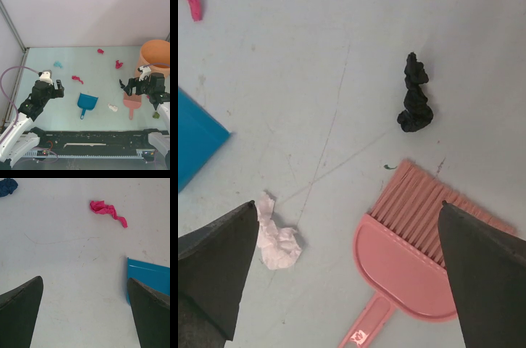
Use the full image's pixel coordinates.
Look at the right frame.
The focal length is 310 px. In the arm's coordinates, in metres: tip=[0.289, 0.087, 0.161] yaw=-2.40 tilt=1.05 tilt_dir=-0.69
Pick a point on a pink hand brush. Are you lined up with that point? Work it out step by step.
Pink hand brush: pixel (411, 246)
Spot straight below the gripper: (384, 214)
Offset right in the picture ≈ 0.025 m
Offset up in the picture ≈ -0.029 m
Picture right, in the arm's axes = (cos(yaw), sin(yaw)) = (cos(-2.40), sin(-2.40)) = (-0.737, -0.675)
Picture up, in the arm's axes = (-sin(yaw), cos(yaw)) = (0.675, -0.737)
Move = offset right · picture right + offset up · picture up = 0.025 · (-0.737, -0.675) + (-0.029) · (0.675, -0.737) = (-0.038, 0.004) m
New position = tip + move = (0.289, 0.087) + (-0.038, 0.004) = (0.251, 0.091) m
Length of the move = √((-0.038)² + 0.004²) = 0.038 m
Lined up (within 0.02 m)? 0.038 ≥ 0.02, so no
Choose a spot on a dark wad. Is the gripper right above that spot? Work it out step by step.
Dark wad: pixel (414, 98)
Spot straight below the gripper: (384, 214)
Offset right in the picture ≈ 0.031 m
Offset up in the picture ≈ 0.108 m
Picture right, in the arm's axes = (cos(yaw), sin(yaw)) = (cos(-2.40), sin(-2.40)) = (-0.737, -0.675)
Picture up, in the arm's axes = (-sin(yaw), cos(yaw)) = (0.675, -0.737)
Move = offset right · picture right + offset up · picture up = 0.031 · (-0.737, -0.675) + 0.108 · (0.675, -0.737) = (0.050, -0.101) m
New position = tip + move = (0.289, 0.087) + (0.050, -0.101) = (0.339, -0.014) m
Length of the move = √(0.050² + (-0.101)²) = 0.113 m
Lined up (within 0.02 m)? 0.113 ≥ 0.02, so no
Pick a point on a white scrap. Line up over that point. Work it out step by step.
White scrap: pixel (276, 240)
Spot straight below the gripper: (384, 214)
Offset right in the picture ≈ -0.102 m
Offset up in the picture ≈ -0.024 m
Picture right, in the arm's axes = (cos(yaw), sin(yaw)) = (cos(-2.40), sin(-2.40)) = (-0.737, -0.675)
Picture up, in the arm's axes = (-sin(yaw), cos(yaw)) = (0.675, -0.737)
Move = offset right · picture right + offset up · picture up = -0.102 · (-0.737, -0.675) + (-0.024) · (0.675, -0.737) = (0.059, 0.087) m
New position = tip + move = (0.289, 0.087) + (0.059, 0.087) = (0.348, 0.174) m
Length of the move = √(0.059² + 0.087²) = 0.105 m
Already lined up (within 0.02 m)? 0.105 ≥ 0.02, so no
